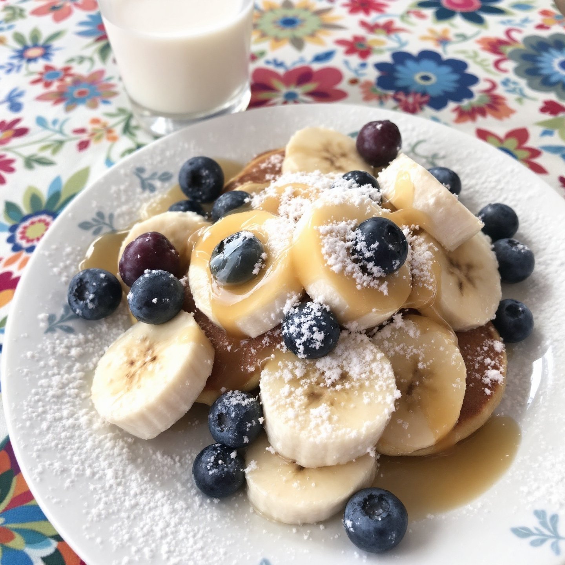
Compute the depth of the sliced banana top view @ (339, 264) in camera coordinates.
Roughly 22.6cm from the viewpoint.
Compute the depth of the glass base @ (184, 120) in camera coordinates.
Roughly 33.0cm from the viewpoint.
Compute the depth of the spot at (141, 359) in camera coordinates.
Roughly 24.3cm from the viewpoint.
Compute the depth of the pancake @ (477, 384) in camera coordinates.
Roughly 24.0cm from the viewpoint.
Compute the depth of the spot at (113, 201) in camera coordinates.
Roughly 28.6cm from the viewpoint.
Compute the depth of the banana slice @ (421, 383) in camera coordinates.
Roughly 23.6cm from the viewpoint.
